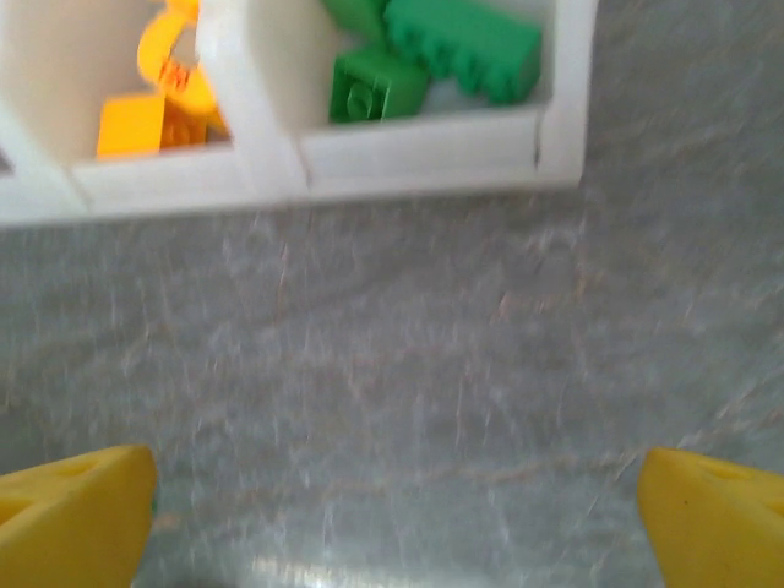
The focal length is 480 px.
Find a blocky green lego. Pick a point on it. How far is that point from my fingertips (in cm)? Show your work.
Where the fingertips would meet: at (398, 470), depth ~ 9.3 cm
Blocky green lego: at (376, 86), depth ~ 19.9 cm
Ahead = object depth - fingertip depth = 19.9 - 9.3 = 10.6 cm
Right of the fingertips ~ -0.9 cm
Down from the fingertips ~ -12.0 cm
Total distance = sqrt(ahead**2 + right**2 + down**2) = sqrt(10.6**2 + (-0.9)**2 + (-12.0)**2) = 16.0 cm
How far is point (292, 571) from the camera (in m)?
0.214
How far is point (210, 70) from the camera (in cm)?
16.8
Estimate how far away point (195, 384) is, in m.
0.242
